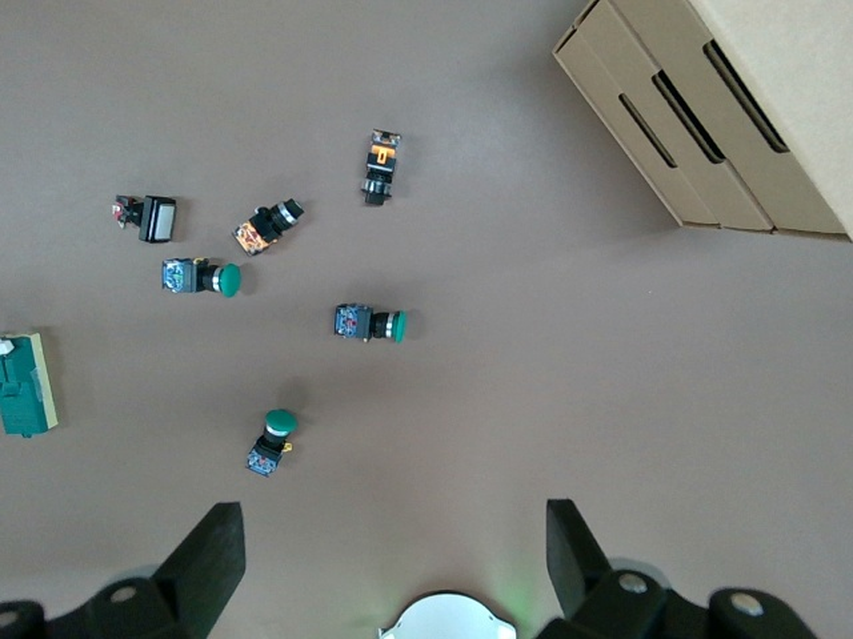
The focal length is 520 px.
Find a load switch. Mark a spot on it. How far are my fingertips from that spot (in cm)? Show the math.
Where the fingertips would meet: at (395, 509), depth ≈ 16.4 cm
Load switch: at (27, 386), depth ≈ 60.1 cm
Ahead = object depth − fingertip depth = 60.1 − 16.4 = 43.7 cm
Right of the fingertips ≈ -46.3 cm
Down from the fingertips ≈ 1.7 cm
Distance = √(ahead² + right² + down²) = √(43.7² + (-46.3)² + 1.7²) = 63.7 cm
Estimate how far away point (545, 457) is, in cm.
65.1
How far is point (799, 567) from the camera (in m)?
0.68
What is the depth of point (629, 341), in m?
0.62
